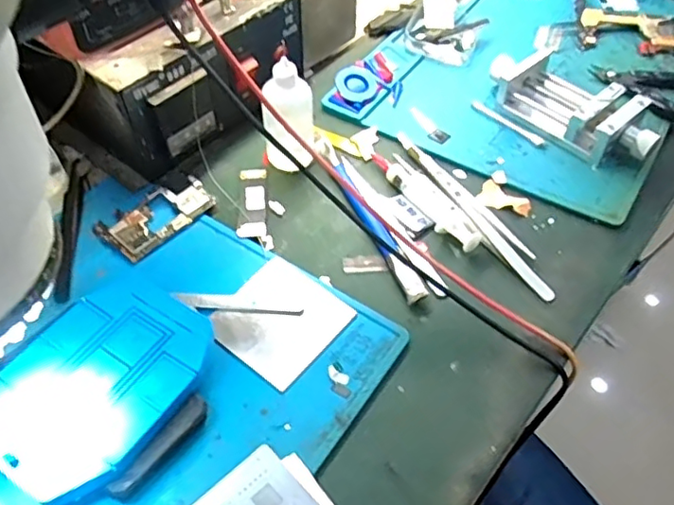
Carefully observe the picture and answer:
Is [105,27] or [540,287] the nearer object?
[105,27]

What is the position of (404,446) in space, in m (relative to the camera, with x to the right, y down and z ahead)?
(0.036, 0.102, 0.312)

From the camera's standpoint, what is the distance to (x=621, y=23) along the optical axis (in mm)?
548

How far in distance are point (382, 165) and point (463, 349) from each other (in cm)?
15.7

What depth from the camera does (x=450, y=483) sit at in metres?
0.300

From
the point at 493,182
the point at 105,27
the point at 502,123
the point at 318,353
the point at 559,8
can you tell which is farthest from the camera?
the point at 559,8

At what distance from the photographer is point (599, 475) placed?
127.2 cm

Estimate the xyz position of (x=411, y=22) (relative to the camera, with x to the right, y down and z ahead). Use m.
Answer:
(0.067, -0.209, 0.539)

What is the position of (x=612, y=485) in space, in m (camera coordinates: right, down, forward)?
(0.584, 0.493, 1.256)

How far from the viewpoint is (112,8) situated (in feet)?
0.967

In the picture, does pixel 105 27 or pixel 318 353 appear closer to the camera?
pixel 105 27

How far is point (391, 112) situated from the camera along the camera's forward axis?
480 millimetres

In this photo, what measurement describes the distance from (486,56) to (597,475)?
1.076m

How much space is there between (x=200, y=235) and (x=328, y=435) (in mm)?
162

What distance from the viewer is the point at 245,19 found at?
412 mm

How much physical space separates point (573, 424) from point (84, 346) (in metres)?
1.187

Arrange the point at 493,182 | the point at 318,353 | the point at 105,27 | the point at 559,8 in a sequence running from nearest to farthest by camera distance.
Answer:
the point at 105,27 → the point at 318,353 → the point at 493,182 → the point at 559,8

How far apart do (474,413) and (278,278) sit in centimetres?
14.3

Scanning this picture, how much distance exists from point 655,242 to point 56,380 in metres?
0.916

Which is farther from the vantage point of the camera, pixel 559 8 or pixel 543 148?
pixel 559 8

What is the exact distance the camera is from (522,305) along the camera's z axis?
0.365m

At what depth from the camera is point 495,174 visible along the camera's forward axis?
0.433 metres

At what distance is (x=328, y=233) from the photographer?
0.406 meters
